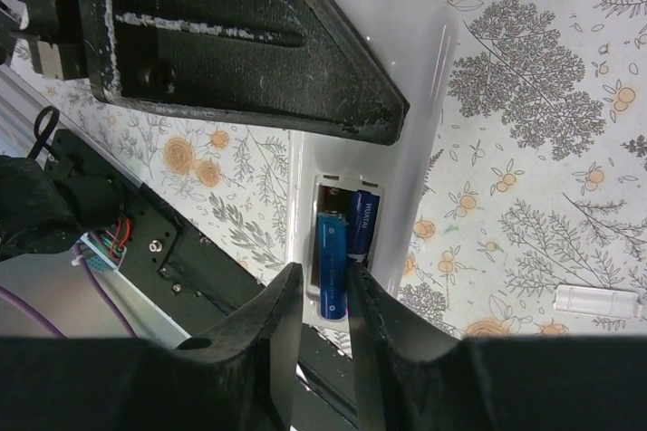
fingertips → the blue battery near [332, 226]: 2.1 centimetres
